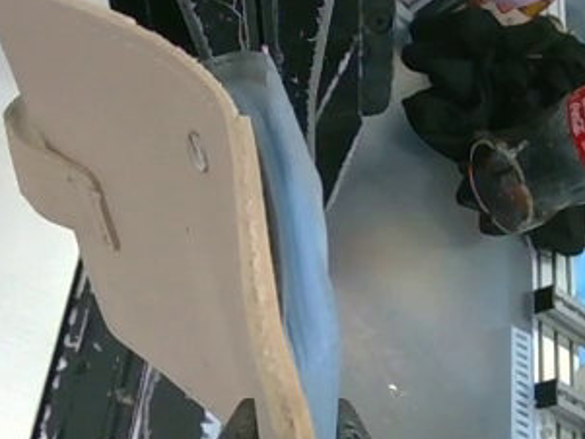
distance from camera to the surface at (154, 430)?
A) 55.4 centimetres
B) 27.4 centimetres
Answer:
A)
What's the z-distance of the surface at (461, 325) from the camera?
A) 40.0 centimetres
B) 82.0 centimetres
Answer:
B)
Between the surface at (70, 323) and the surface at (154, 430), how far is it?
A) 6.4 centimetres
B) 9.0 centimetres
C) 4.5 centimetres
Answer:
B)
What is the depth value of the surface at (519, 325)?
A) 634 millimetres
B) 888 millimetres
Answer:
B)
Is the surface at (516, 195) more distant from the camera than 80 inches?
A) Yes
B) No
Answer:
B)
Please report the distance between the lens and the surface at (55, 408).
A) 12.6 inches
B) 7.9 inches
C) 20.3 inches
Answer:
C)
